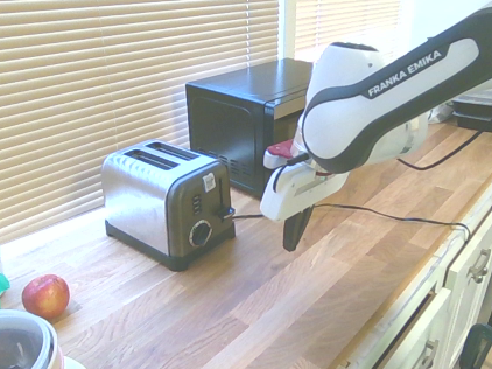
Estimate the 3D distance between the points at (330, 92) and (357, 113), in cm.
4.8
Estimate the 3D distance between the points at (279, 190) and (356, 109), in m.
0.187
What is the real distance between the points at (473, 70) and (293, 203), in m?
0.321
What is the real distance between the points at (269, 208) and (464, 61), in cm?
32.5
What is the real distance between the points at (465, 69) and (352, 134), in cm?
13.0
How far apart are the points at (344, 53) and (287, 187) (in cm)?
19.2
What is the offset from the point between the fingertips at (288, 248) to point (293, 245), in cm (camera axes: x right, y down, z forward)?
0.7, -0.6, -1.8
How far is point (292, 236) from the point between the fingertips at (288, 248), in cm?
3.7
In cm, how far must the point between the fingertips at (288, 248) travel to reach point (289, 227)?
5.2
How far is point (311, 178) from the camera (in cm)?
69.7
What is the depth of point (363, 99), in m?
0.508
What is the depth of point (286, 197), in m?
0.662
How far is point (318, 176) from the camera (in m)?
0.701
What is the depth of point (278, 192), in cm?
65.9
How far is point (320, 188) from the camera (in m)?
0.739
